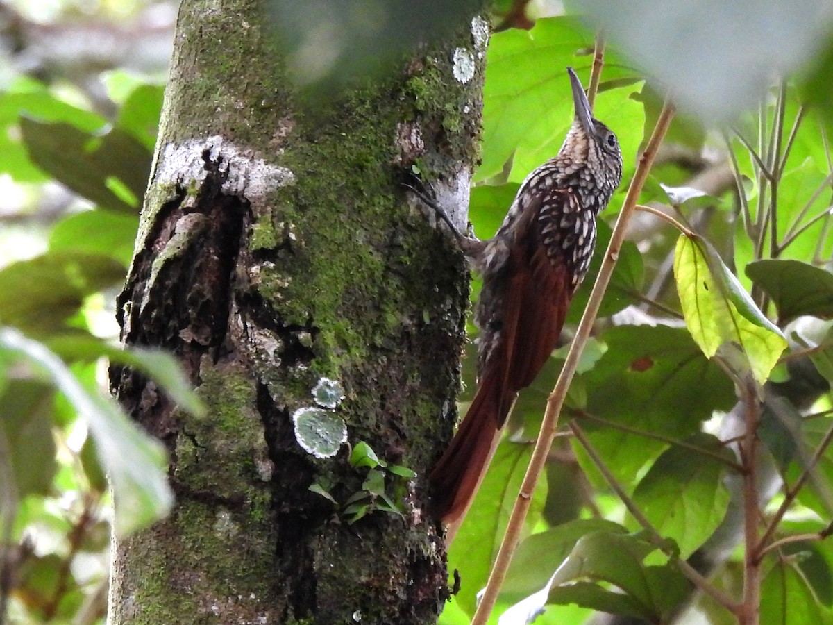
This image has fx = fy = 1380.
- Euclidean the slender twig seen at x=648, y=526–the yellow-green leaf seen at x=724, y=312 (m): 0.118
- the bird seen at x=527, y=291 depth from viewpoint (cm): 79.0
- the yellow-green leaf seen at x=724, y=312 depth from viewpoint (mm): 665
